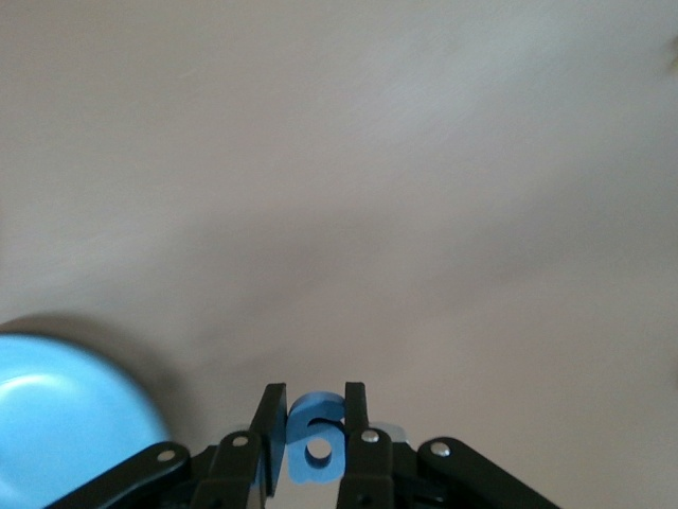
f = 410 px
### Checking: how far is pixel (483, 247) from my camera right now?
Approximately 27.1 cm.

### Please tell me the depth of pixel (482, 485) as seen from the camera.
9.5 cm or so.

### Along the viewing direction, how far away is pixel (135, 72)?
Approximately 24.9 cm.

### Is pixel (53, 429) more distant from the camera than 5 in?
yes

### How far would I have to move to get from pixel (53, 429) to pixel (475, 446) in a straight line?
Around 30.5 cm, point to point.

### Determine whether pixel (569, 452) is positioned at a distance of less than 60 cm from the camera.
yes

